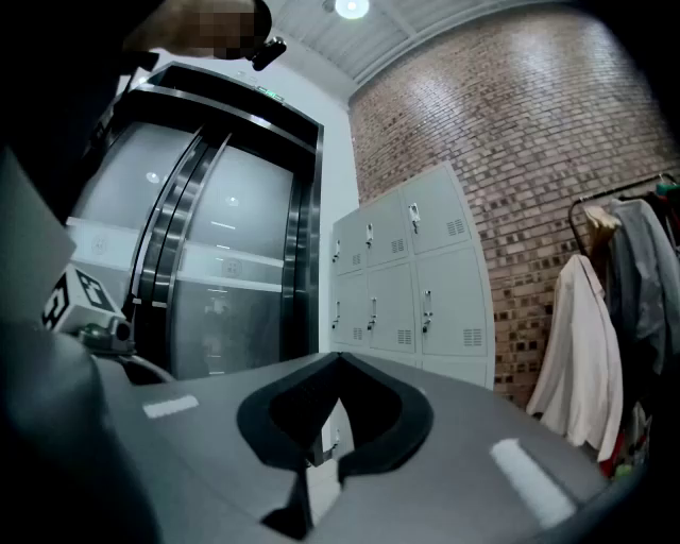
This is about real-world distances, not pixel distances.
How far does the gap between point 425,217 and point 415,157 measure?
990 millimetres

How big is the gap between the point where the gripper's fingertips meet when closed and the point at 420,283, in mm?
683

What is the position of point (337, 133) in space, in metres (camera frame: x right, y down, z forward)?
(-0.049, -1.940, 1.844)

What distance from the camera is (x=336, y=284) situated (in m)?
1.109

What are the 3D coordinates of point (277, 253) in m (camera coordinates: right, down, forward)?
(-0.469, -0.132, 1.145)

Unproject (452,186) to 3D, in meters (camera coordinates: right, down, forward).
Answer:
(0.524, -0.400, 0.614)

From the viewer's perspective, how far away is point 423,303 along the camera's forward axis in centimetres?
65.6

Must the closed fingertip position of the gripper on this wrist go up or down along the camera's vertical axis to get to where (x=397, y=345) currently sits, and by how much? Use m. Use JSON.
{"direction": "down", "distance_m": 0.305}

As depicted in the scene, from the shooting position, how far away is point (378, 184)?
5.001ft

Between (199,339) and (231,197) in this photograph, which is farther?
(231,197)

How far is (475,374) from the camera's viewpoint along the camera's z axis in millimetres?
430

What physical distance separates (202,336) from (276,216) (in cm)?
98.8

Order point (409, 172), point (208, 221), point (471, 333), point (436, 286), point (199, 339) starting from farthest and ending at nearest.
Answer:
point (409, 172) → point (208, 221) → point (199, 339) → point (436, 286) → point (471, 333)

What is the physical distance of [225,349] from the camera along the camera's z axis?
78.5 cm

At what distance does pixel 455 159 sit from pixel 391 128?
3.386 ft

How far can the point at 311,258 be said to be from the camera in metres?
1.092

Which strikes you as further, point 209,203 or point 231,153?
point 231,153

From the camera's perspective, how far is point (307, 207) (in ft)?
4.086

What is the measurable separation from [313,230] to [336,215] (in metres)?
0.358

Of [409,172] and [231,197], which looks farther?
[409,172]

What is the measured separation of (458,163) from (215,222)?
182.0 centimetres

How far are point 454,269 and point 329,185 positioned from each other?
133.3cm

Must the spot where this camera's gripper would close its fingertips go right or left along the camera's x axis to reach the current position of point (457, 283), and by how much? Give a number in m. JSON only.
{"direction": "right", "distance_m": 0.476}

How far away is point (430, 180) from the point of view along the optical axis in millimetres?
698

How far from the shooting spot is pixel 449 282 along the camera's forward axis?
58.5cm

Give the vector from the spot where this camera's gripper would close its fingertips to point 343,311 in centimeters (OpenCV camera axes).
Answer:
(2.6, 20.9, 90.5)

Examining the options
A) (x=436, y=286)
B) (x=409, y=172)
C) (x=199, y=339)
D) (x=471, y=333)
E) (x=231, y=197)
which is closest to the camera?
(x=471, y=333)
